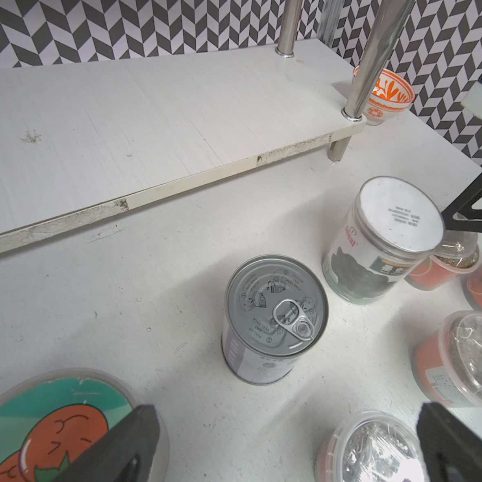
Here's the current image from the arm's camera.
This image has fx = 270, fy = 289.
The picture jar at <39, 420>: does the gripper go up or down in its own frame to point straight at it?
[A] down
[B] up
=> [A] down
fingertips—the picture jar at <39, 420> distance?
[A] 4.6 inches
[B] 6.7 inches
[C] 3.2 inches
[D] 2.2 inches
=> [A] 4.6 inches
